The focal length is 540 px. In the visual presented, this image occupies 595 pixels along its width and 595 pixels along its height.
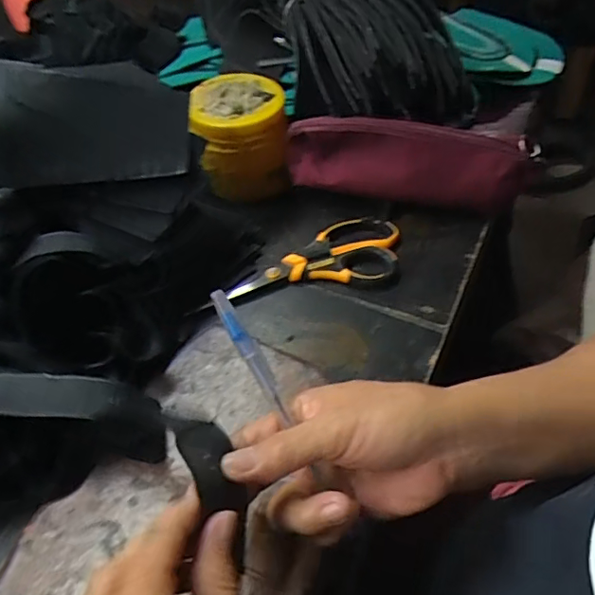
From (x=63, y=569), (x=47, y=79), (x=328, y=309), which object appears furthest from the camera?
(x=328, y=309)

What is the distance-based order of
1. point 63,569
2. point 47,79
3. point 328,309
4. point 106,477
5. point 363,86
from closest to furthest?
point 63,569 → point 106,477 → point 47,79 → point 328,309 → point 363,86

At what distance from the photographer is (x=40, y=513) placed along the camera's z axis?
333mm

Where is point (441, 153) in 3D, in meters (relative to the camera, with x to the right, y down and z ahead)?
(0.127, -0.127, 0.474)

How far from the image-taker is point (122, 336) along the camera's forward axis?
1.232 ft

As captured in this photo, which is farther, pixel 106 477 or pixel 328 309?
pixel 328 309

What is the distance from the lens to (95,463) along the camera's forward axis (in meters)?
0.349

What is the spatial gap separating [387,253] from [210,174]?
7.54 inches

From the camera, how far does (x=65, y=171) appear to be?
396mm

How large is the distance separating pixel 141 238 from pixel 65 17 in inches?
21.38

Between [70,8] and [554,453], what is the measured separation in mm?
848

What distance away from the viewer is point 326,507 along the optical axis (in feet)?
0.846

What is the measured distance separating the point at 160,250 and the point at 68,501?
0.622ft

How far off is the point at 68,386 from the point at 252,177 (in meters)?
0.278

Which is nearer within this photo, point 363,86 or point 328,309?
point 328,309

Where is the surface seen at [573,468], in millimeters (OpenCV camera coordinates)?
(149, 92, 289)

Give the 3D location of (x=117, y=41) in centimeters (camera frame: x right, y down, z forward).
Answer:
(-25.1, -35.9, 75.2)

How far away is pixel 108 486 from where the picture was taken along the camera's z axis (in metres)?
0.343

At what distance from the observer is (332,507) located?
256 mm

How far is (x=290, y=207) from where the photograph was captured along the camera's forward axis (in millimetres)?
537

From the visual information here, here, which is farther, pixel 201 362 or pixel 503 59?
pixel 503 59

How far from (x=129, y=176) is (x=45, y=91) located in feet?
0.260

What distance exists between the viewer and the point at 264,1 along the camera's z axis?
644 mm
